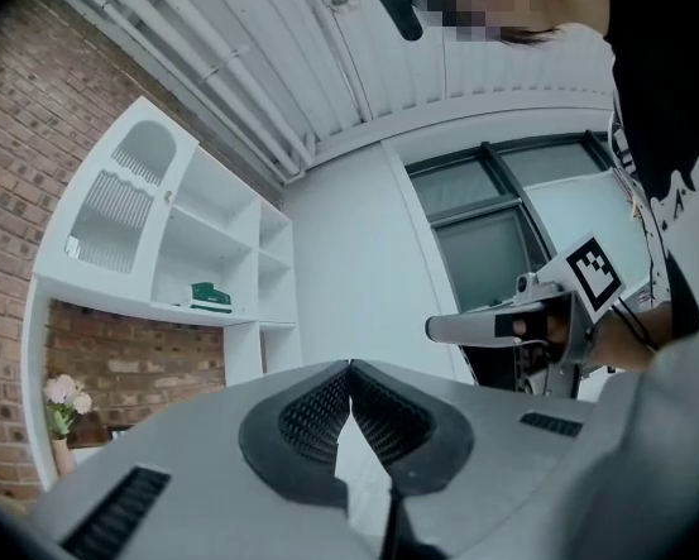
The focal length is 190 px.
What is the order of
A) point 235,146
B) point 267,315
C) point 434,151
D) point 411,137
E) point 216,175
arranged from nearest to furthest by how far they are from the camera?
1. point 216,175
2. point 267,315
3. point 235,146
4. point 411,137
5. point 434,151

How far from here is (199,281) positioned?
2.380 ft

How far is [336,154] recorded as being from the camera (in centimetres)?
155.3

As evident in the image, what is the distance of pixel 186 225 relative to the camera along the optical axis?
0.548 m

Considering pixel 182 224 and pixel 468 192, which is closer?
pixel 182 224

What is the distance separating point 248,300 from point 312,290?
630 mm

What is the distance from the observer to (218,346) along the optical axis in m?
0.803

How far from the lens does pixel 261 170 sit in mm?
1421

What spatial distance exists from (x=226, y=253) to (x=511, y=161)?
2433 millimetres

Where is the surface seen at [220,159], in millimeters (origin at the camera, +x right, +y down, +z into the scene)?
(-879, -804, 1008)

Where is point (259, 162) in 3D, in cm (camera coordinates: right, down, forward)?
(-76.2, -98.6, 135.8)

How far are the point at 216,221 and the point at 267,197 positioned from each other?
0.737 m

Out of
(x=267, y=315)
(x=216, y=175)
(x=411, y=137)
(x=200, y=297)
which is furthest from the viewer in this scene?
(x=411, y=137)

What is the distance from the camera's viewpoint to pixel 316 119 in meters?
1.364

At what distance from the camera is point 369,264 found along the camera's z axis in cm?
124.1

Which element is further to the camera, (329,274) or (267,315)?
(329,274)

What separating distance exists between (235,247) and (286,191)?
124.0cm

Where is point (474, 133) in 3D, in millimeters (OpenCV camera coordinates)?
(1178, -1360, 1306)

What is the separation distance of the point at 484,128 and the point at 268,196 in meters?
2.104

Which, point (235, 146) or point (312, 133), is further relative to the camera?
point (312, 133)

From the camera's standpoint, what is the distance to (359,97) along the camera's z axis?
120.5 centimetres

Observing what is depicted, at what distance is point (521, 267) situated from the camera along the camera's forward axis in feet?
4.102

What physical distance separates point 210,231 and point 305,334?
90.2 centimetres
